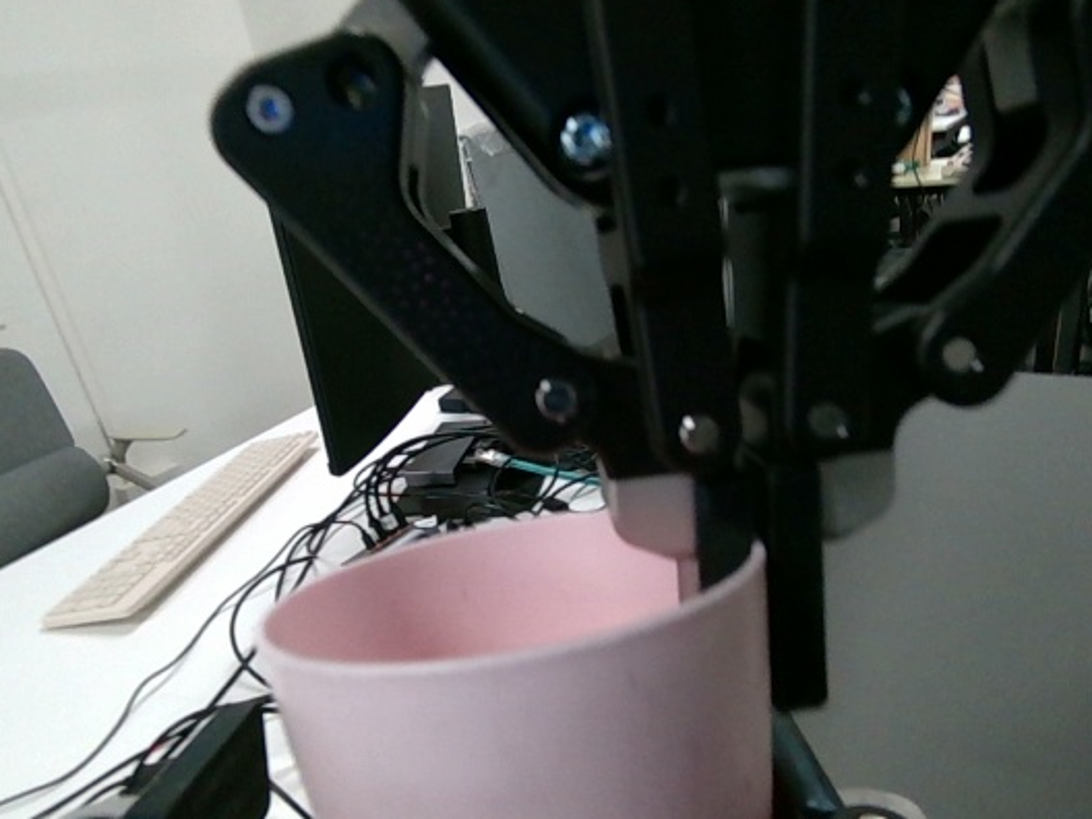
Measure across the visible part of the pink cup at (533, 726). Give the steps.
Real size ≈ 6.4 cm
Endpoints: (291, 734), (768, 720)
Size in pixels = sqrt((768 - 291)^2 + (734 - 720)^2) = 477 px
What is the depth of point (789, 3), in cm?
9.5
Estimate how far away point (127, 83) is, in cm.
206.6
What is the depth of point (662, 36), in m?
0.092
